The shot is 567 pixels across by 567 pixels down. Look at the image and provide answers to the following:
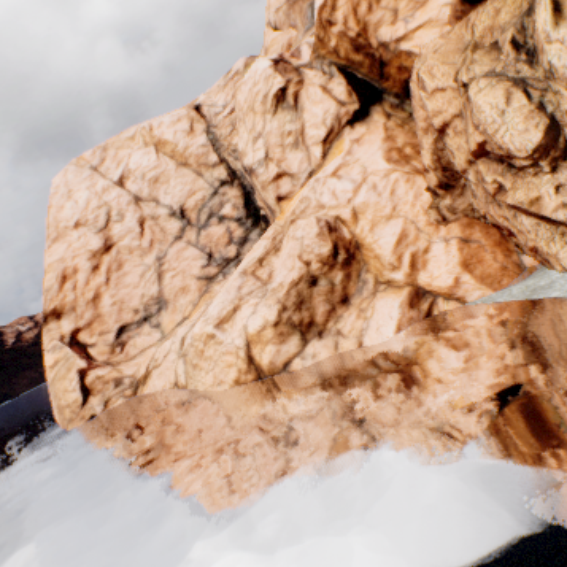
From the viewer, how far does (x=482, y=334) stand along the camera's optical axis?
996 inches

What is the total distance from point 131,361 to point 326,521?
40.3 meters

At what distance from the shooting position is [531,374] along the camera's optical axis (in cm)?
1960

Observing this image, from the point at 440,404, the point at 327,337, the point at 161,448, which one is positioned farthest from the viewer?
the point at 327,337

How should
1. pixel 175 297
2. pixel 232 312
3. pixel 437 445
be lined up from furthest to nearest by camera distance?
pixel 175 297, pixel 232 312, pixel 437 445

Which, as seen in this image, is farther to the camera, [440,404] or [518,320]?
[518,320]

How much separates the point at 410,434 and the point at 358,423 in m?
2.99

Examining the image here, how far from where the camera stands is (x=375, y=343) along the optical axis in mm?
30642

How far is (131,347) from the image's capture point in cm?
5450

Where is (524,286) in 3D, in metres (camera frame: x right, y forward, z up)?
(12.50, 28.43, -0.25)

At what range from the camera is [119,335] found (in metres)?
55.1

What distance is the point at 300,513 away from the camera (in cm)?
1664

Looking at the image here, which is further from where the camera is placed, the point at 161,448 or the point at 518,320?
the point at 161,448

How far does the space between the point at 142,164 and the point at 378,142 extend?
106 feet

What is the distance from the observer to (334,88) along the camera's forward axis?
4363cm

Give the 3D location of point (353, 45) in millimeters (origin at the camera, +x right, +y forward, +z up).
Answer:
(5285, 42348, 18896)

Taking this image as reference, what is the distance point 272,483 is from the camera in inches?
761

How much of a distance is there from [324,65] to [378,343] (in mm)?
26513

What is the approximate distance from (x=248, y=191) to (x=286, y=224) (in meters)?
17.2

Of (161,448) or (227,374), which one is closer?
(161,448)

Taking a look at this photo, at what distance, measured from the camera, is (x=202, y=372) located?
3748 cm

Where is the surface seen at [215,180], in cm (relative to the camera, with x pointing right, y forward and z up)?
(-797, 5741, 1156)

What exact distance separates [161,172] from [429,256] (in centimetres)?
3755
